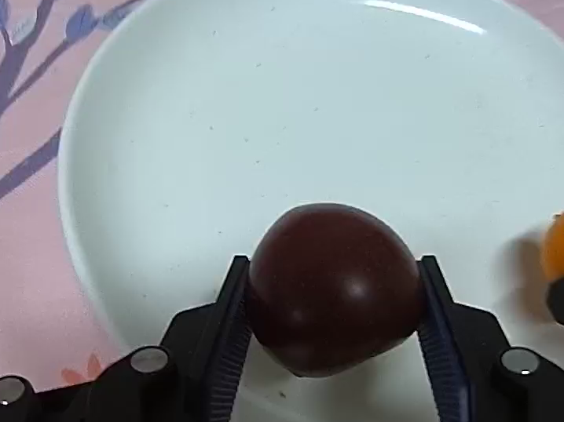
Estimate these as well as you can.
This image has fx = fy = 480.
Question: how wide would u say the dark purple round fruit at (332,295) is
Answer: around 40mm

Question: Depth to the dark purple round fruit at (332,295), please.
Answer: around 99mm

Question: Between the big white plate at (271,83) and the dark purple round fruit at (332,295), what's the distance?
Answer: around 142mm

